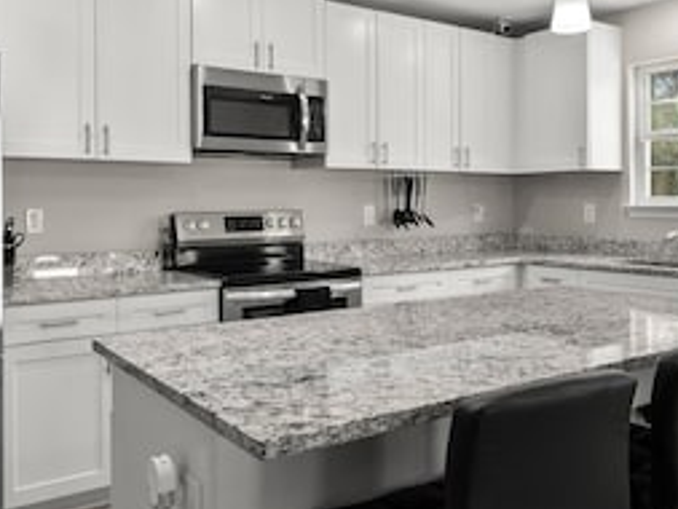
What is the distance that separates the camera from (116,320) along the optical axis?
320cm

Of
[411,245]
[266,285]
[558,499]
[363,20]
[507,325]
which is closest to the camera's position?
[558,499]

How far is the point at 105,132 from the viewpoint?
3397 mm

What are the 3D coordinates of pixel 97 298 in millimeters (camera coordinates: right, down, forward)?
(-964, 162, 3145)

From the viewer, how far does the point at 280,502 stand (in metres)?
1.61

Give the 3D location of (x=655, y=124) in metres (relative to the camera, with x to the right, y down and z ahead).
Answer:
(1.96, -0.81, 4.58)

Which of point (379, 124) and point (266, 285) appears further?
point (379, 124)

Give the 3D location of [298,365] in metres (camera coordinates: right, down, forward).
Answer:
(-0.08, 0.23, 1.68)

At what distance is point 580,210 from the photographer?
5.00 metres

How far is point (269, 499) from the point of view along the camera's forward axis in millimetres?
1592

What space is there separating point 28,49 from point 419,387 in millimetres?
2495

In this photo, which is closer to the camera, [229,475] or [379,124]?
[229,475]

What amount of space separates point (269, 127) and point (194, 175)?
52 centimetres

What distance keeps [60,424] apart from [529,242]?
134 inches

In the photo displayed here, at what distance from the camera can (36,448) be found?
309 centimetres

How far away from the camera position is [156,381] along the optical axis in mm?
1571

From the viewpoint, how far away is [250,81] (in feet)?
12.3

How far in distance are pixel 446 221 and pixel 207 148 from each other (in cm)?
204

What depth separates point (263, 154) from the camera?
3.82 metres

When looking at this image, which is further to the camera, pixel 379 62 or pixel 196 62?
pixel 379 62

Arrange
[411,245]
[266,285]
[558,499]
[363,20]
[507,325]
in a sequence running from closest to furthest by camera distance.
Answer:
[558,499]
[507,325]
[266,285]
[363,20]
[411,245]

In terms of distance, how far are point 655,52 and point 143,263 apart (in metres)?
3.22

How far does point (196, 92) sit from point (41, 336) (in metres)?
1.29
